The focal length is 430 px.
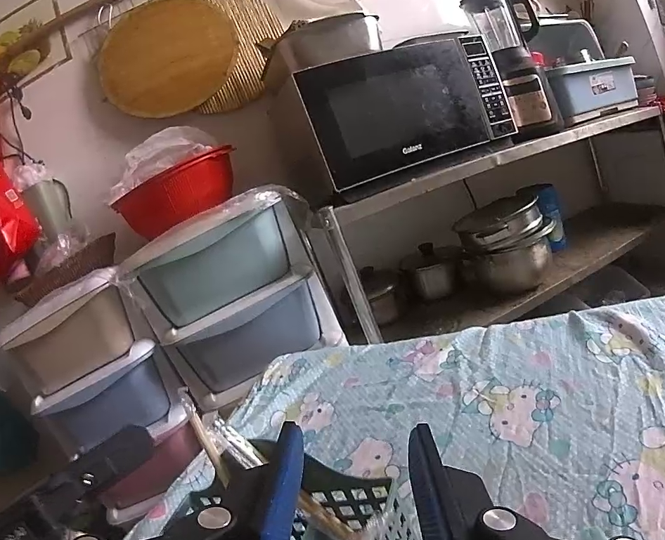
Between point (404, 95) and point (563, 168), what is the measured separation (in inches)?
34.40

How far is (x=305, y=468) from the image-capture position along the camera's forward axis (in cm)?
24.7

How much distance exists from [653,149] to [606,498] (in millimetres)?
1367

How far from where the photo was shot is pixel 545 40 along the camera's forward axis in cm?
111.4

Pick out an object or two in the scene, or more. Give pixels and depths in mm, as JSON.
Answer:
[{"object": "microwave", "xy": [404, 112], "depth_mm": 836}, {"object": "cartoon-print cloth", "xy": [640, 432], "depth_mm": 296}, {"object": "blender", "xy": [502, 28], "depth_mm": 917}]

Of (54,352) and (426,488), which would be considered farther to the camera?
(54,352)

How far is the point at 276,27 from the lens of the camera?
106.2 cm

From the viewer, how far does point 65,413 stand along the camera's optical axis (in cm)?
75.4

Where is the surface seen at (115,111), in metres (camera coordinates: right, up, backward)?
(-0.571, 0.438, -0.991)

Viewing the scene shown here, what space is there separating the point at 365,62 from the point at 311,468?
30.78 inches

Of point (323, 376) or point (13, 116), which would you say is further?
point (13, 116)

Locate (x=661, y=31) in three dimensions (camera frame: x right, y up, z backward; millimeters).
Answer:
(1246, 1008, -1129)

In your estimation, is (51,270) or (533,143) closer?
(51,270)

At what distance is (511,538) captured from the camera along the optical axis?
62mm

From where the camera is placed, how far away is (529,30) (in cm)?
90.6

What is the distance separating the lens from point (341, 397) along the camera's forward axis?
57.9cm

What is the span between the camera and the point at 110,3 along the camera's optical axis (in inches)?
36.78

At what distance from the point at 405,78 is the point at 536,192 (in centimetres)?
53.9
